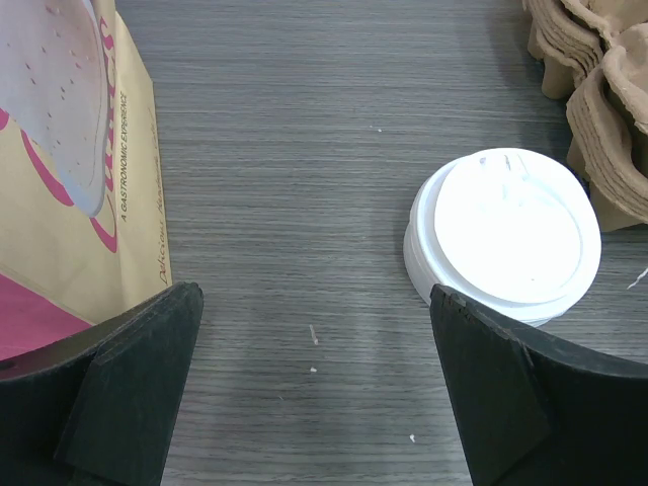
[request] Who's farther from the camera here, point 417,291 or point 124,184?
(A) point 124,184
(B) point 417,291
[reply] (B)
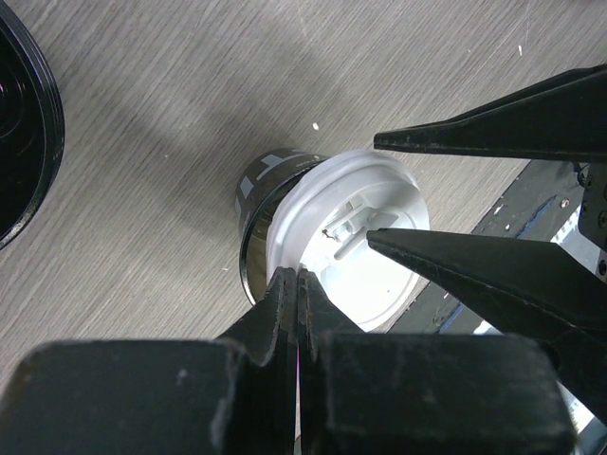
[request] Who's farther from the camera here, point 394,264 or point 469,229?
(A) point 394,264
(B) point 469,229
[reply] (B)
